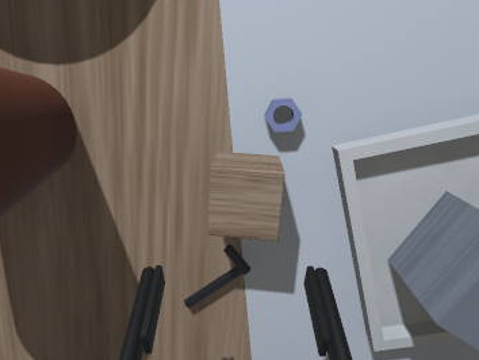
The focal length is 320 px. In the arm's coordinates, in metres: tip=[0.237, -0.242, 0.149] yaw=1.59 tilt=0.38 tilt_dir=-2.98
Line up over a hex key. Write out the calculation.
Hex key: pixel (222, 279)
Where the gripper would land: (239, 211)
Offset right in the picture ≈ -0.010 m
Offset up in the picture ≈ -0.041 m
Picture right, in the arm's axes = (cos(yaw), sin(yaw)) = (cos(1.59), sin(1.59)) = (-0.019, 1.000)
Picture up, in the arm's axes = (-sin(yaw), cos(yaw)) = (-1.000, -0.019)
Move = offset right × picture right + offset up × picture up = -0.010 × (-0.019, 1.000) + (-0.041) × (-1.000, -0.019) = (0.041, -0.009) m
Target = tip + move = (0.237, -0.242) + (0.041, -0.009) = (0.278, -0.251) m
Length of the move = √(0.041² + (-0.009)²) = 0.042 m
Already lined up (within 0.02 m)? 0.042 ≥ 0.02, so no
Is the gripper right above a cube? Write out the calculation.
Cube: pixel (245, 195)
Where the gripper would land: (239, 211)
Offset right in the picture ≈ 0.003 m
Offset up in the picture ≈ 0.022 m
Picture right, in the arm's axes = (cos(yaw), sin(yaw)) = (cos(1.59), sin(1.59)) = (-0.019, 1.000)
Picture up, in the arm's axes = (-sin(yaw), cos(yaw)) = (-1.000, -0.019)
Move = offset right × picture right + offset up × picture up = 0.003 × (-0.019, 1.000) + 0.022 × (-1.000, -0.019) = (-0.022, 0.003) m
Target = tip + move = (0.237, -0.242) + (-0.022, 0.003) = (0.215, -0.239) m
Length of the move = √((-0.022)² + 0.003²) = 0.022 m
Lined up (within 0.02 m)? 0.022 ≥ 0.02, so no
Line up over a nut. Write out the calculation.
Nut: pixel (283, 125)
Where the gripper would land: (239, 211)
Offset right in the picture ≈ 0.023 m
Offset up in the picture ≈ 0.050 m
Picture right, in the arm's axes = (cos(yaw), sin(yaw)) = (cos(1.59), sin(1.59)) = (-0.019, 1.000)
Picture up, in the arm's axes = (-sin(yaw), cos(yaw)) = (-1.000, -0.019)
Move = offset right × picture right + offset up × picture up = 0.023 × (-0.019, 1.000) + 0.050 × (-1.000, -0.019) = (-0.050, 0.022) m
Target = tip + move = (0.237, -0.242) + (-0.050, 0.022) = (0.187, -0.220) m
Length of the move = √((-0.050)² + 0.022²) = 0.055 m
Already lined up (within 0.02 m)? 0.055 ≥ 0.02, so no
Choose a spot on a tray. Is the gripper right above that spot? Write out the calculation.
Tray: pixel (464, 168)
Where the gripper would land: (239, 211)
Offset right in the picture ≈ 0.115 m
Offset up in the picture ≈ 0.027 m
Picture right, in the arm's axes = (cos(yaw), sin(yaw)) = (cos(1.59), sin(1.59)) = (-0.019, 1.000)
Picture up, in the arm's axes = (-sin(yaw), cos(yaw)) = (-1.000, -0.019)
Move = offset right × picture right + offset up × picture up = 0.115 × (-0.019, 1.000) + 0.027 × (-1.000, -0.019) = (-0.029, 0.114) m
Target = tip + move = (0.237, -0.242) + (-0.029, 0.114) = (0.208, -0.128) m
Length of the move = √((-0.029)² + 0.114²) = 0.118 m
Lined up (within 0.02 m)? 0.118 ≥ 0.02, so no
